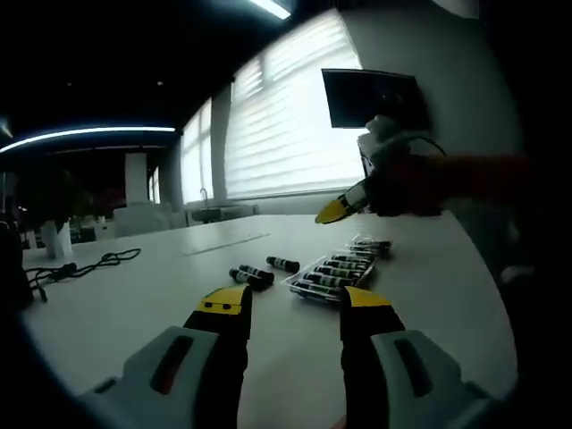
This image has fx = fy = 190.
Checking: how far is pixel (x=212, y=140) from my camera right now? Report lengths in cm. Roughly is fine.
The depth is 235 cm.
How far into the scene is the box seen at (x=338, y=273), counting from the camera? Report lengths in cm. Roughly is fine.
Roughly 22 cm from the viewpoint.
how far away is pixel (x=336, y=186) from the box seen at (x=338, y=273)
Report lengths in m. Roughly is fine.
1.13 m or so.
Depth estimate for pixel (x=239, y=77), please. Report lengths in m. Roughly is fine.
Close to 1.79 m.
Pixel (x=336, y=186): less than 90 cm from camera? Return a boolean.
false
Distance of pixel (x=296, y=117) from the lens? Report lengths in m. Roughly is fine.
Roughly 1.40 m.
